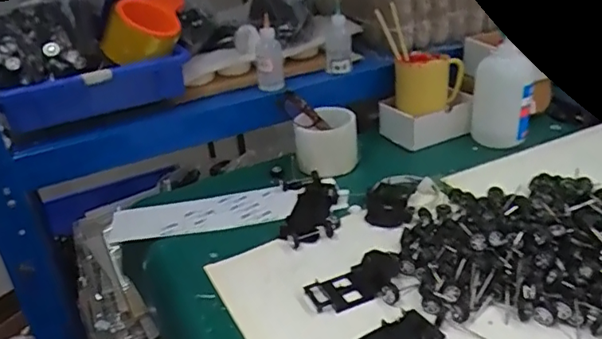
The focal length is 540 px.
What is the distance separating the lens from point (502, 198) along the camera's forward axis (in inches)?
25.41

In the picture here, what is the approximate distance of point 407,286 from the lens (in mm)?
541

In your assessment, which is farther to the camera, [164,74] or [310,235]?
[164,74]

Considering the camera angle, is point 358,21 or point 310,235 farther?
point 358,21

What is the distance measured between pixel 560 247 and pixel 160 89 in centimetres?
52.1

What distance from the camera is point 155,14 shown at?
2.196ft

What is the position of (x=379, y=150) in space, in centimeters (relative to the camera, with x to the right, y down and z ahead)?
(12.3, -2.9, 84.4)

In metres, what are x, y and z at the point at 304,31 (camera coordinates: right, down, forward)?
(0.006, -0.223, 0.869)

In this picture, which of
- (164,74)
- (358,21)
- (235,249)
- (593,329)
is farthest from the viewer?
(358,21)

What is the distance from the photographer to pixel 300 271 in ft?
1.859

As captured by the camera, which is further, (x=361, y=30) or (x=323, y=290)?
(x=361, y=30)

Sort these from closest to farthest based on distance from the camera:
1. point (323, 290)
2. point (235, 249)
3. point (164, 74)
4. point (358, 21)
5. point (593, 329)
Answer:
point (593, 329)
point (323, 290)
point (235, 249)
point (164, 74)
point (358, 21)

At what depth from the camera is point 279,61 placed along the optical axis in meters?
0.765

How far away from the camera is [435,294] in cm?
51.5

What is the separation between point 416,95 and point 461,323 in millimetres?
414

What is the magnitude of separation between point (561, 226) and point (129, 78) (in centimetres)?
53.2

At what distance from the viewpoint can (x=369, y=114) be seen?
0.875 metres

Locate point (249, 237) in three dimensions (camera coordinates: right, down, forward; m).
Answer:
(-0.061, 0.081, 0.637)

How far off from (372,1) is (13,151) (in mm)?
586

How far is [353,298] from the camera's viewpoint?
0.535 m

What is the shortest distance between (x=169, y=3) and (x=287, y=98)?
197 mm

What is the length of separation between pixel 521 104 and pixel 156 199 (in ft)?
1.721

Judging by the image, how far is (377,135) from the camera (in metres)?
0.872
